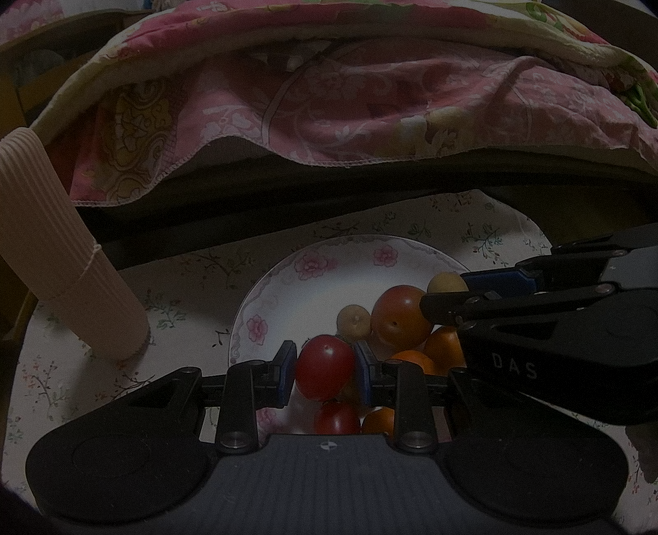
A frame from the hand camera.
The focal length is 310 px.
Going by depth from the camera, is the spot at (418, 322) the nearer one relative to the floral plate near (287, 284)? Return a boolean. true
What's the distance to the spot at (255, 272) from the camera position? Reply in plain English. Depth: 0.259 meters.
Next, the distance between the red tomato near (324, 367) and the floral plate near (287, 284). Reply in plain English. Just about 0.091 meters.
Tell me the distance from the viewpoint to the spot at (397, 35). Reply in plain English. Roughly 0.192 meters from the viewpoint.
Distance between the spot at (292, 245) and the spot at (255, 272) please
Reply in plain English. About 0.040 meters, straight-line.
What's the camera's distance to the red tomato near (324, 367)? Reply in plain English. It's 0.144 meters away.
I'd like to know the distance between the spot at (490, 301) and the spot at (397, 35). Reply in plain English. approx 0.224 meters
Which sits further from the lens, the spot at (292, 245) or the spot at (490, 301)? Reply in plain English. the spot at (292, 245)
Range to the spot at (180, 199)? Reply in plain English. The depth is 0.236 meters.
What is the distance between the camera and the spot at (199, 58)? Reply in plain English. I'd say 0.158 meters.
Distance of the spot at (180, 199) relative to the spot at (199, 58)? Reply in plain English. Looks like 0.120 meters.
